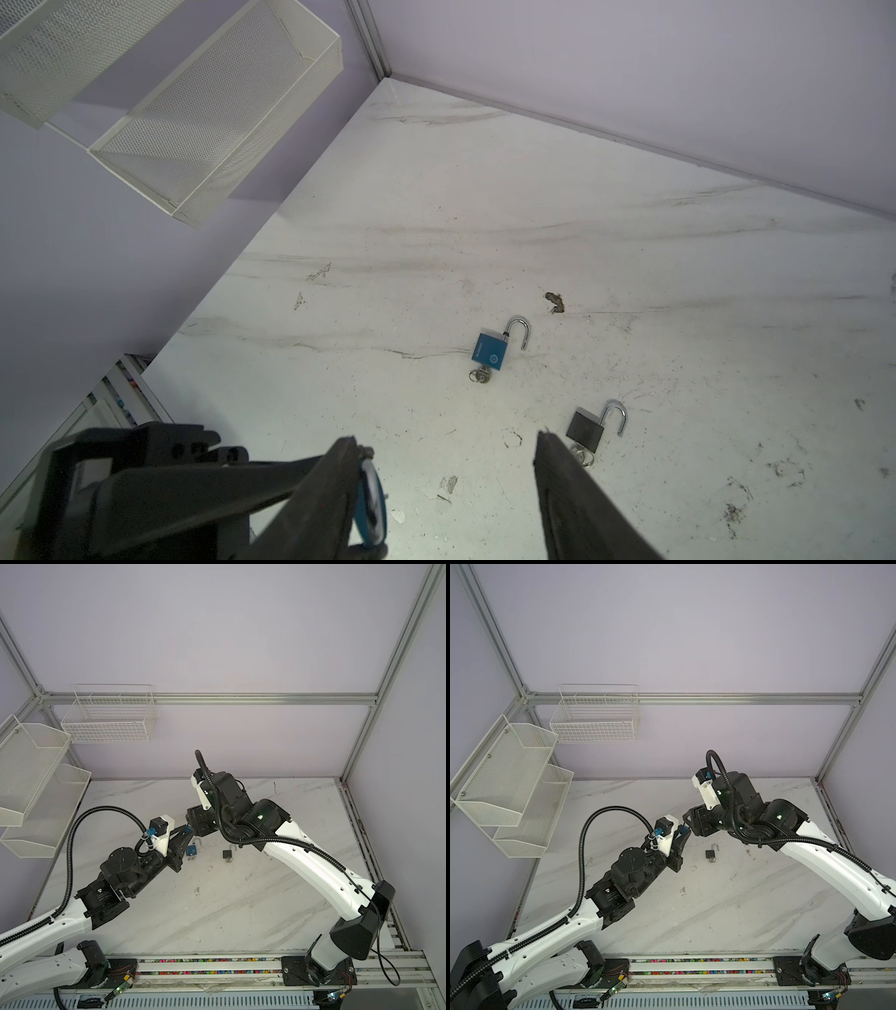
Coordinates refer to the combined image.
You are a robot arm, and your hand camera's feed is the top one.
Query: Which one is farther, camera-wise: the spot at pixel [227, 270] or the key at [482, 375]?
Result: The spot at pixel [227, 270] is further away.
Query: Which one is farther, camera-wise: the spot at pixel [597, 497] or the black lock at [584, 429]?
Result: The black lock at [584, 429] is further away.
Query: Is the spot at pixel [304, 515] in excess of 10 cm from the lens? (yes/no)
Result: no
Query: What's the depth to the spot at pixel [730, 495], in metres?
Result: Approximately 0.311 m.
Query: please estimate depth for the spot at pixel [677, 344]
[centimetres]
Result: The depth is 37.2 cm.
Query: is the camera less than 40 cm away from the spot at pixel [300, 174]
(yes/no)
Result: no
